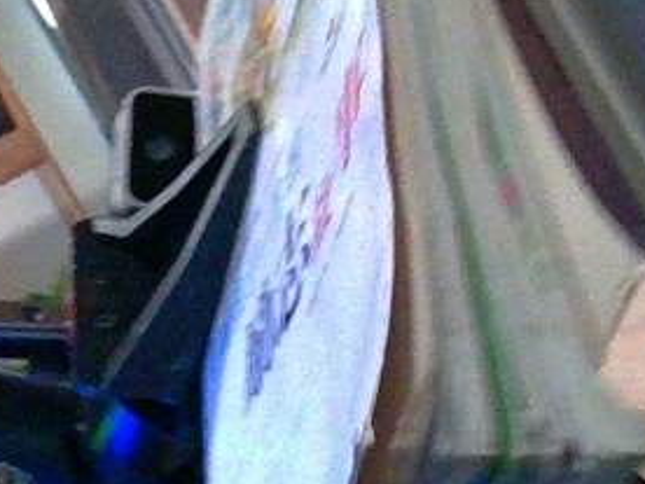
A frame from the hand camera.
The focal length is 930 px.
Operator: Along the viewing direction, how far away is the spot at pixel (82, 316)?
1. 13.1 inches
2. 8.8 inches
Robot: 2
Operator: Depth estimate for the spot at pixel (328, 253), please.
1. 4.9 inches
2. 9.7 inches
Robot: 1
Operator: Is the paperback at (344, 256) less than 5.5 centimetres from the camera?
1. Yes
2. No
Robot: 2
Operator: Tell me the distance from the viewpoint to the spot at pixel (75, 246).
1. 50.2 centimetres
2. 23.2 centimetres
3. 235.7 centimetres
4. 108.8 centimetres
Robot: 2
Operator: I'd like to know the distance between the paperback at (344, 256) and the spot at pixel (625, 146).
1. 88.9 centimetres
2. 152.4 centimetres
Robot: 1
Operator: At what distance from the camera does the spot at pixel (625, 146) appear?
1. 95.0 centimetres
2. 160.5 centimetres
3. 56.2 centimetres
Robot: 1
